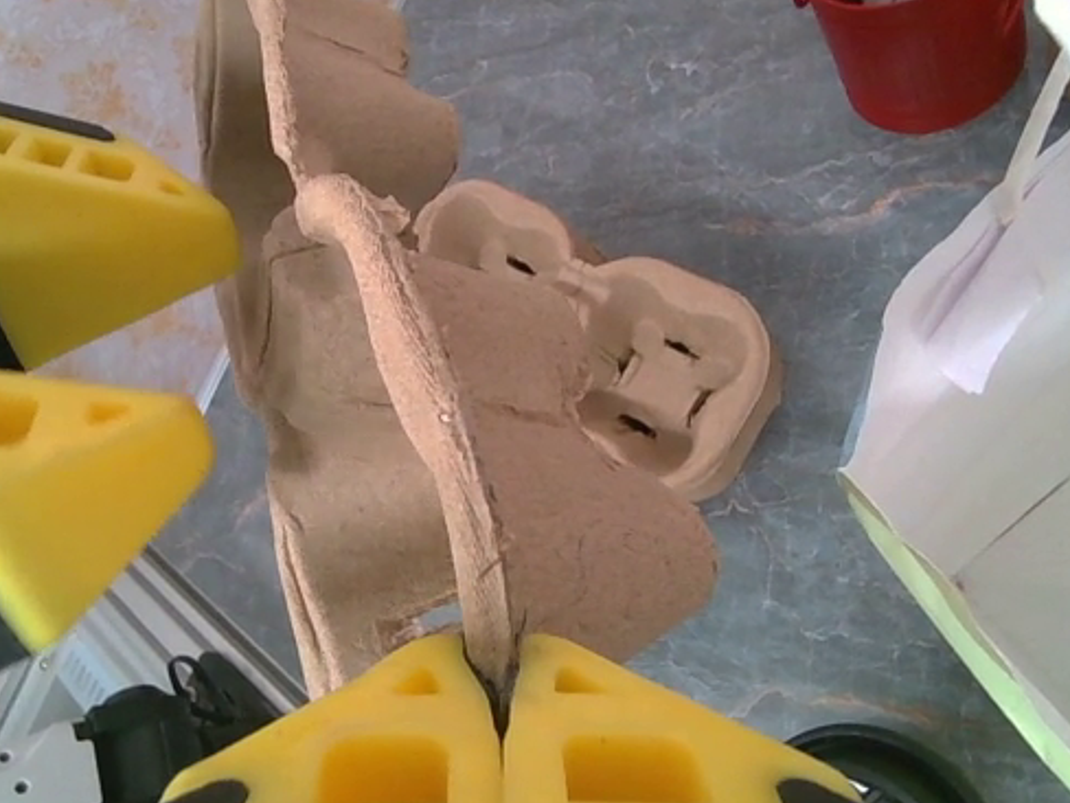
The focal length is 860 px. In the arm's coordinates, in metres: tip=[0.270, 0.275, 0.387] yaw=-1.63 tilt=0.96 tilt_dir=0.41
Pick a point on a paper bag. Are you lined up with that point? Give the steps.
Paper bag: at (1031, 503)
Spot straight below the gripper: (951, 685)
Offset right in the image ≈ 0.047 m
Offset up in the image ≈ 0.076 m
Image right, in the arm's axes = (cos(yaw), sin(yaw)) = (cos(-1.63), sin(-1.63)) = (-0.059, -0.998)
Image up, in the arm's axes = (-sin(yaw), cos(yaw)) = (0.998, -0.059)
Move = offset right * image right + offset up * image up = 0.047 * (-0.059, -0.998) + 0.076 * (0.998, -0.059) = (0.073, -0.051) m
Goal = tip + move = (0.270, 0.275) + (0.073, -0.051) = (0.343, 0.224) m
Distance to move = sqrt(0.073^2 + (-0.051)^2) = 0.089 m
Lined up (within 0.02 m)? 0.089 >= 0.02, so no
